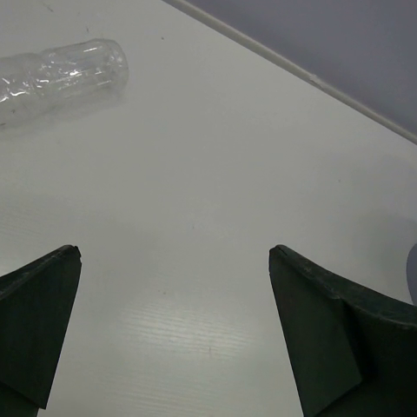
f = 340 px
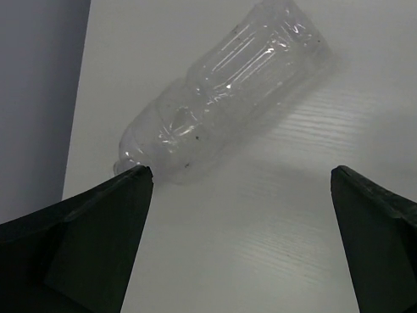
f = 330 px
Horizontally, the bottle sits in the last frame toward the right.
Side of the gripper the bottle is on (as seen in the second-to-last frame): left
